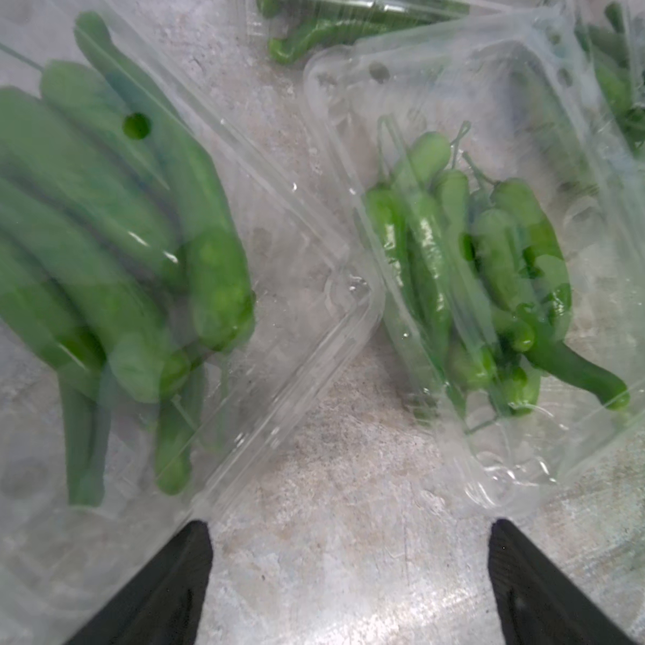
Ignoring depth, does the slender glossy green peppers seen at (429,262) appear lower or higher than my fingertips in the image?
higher

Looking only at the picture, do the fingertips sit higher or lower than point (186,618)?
higher

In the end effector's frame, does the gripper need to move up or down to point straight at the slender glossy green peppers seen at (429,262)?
up

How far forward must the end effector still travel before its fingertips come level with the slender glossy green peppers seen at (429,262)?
around 9.5 centimeters

